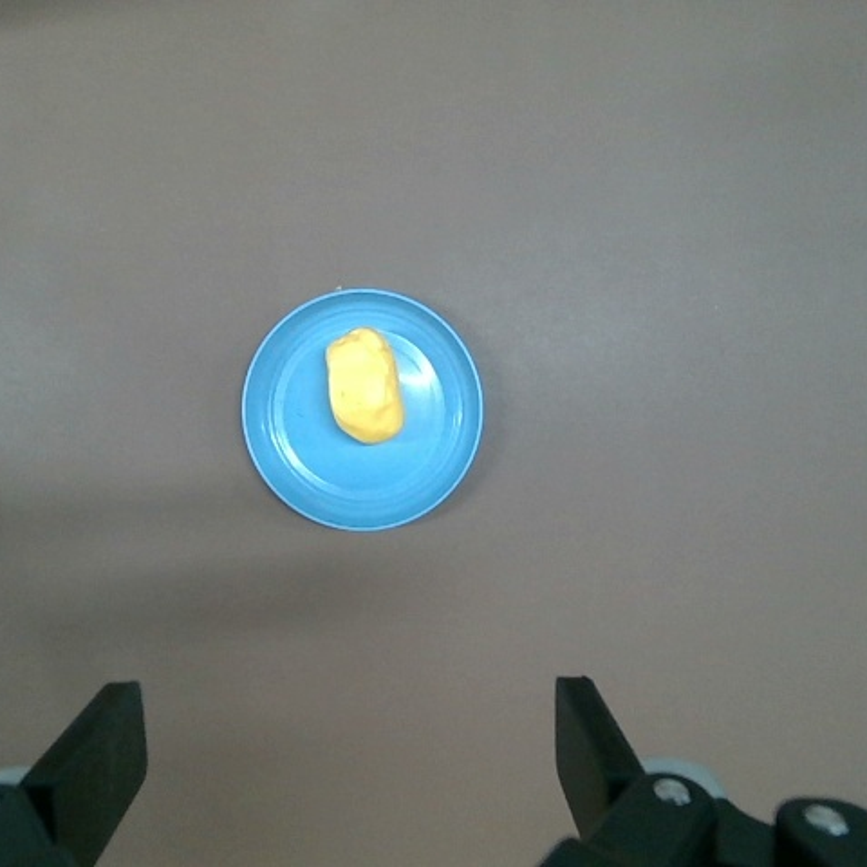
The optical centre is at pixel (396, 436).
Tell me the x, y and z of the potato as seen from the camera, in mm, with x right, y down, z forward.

(-23, -40, 549)

